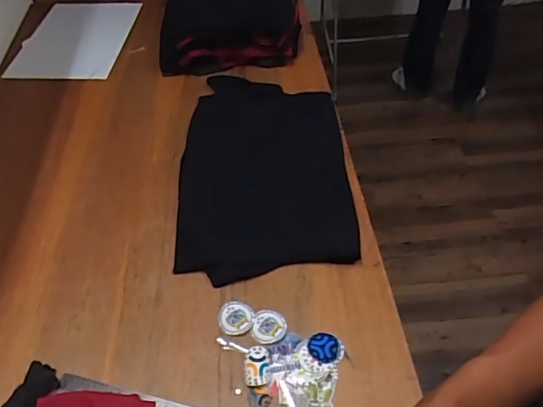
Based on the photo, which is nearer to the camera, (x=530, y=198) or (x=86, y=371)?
(x=86, y=371)

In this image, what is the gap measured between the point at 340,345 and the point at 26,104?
101.6cm

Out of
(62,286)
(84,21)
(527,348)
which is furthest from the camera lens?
(84,21)

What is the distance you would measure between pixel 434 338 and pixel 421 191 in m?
0.665

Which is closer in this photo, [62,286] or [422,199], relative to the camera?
[62,286]

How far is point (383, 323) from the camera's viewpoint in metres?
0.820

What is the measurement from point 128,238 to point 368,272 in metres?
0.462

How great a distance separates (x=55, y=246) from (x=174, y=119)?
1.345 feet

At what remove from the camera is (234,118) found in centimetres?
120.5

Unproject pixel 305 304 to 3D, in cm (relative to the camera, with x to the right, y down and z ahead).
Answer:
(5.9, 17.7, 84.5)

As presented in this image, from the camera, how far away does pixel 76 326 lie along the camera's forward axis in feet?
2.707

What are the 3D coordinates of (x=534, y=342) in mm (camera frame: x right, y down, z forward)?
(225, 119, 412)

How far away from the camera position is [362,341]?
802 mm

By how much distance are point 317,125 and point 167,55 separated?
41.8 cm

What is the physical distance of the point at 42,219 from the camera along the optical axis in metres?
0.986

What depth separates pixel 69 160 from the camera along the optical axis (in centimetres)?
109.4

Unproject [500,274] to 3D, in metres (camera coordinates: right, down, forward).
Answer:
(0.854, 0.264, 1.801)

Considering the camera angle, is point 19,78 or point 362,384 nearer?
point 362,384

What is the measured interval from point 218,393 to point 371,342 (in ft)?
0.859

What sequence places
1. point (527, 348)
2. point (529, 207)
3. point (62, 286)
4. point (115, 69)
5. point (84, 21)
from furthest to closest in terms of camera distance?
point (529, 207), point (84, 21), point (115, 69), point (62, 286), point (527, 348)

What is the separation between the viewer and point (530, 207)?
201.0 cm

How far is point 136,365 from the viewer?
772mm

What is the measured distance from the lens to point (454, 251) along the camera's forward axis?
1.858 m
